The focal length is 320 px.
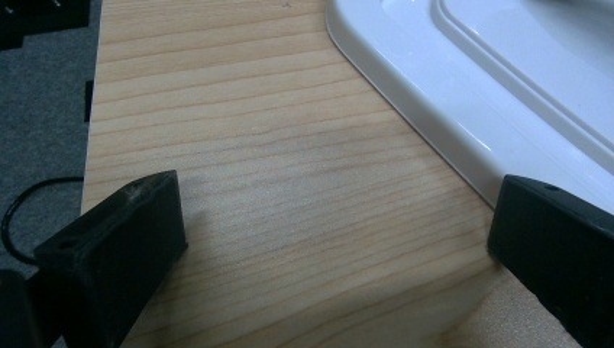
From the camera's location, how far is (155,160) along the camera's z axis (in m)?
0.112

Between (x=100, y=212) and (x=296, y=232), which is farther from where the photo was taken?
(x=296, y=232)

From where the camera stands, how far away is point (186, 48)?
134 mm

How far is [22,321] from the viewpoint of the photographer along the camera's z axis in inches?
1.85

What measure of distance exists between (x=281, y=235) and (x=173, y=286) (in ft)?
0.118

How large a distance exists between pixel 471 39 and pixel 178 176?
12.5 cm

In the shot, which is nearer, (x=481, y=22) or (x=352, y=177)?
(x=352, y=177)

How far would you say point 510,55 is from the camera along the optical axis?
0.407ft

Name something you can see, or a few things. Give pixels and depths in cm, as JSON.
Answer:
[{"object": "white lid", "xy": [464, 93], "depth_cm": 11.1}]

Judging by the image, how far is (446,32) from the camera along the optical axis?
0.420 feet

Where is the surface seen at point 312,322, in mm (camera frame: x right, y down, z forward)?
(1, 43, 91)

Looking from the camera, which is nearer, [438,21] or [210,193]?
[210,193]

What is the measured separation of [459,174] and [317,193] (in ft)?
0.166

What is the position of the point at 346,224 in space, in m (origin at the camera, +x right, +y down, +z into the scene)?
(0.013, 0.016, 0.103)

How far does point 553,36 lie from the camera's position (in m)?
0.131

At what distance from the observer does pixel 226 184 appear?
4.28 inches

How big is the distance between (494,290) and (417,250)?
25mm

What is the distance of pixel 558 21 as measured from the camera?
13.5cm
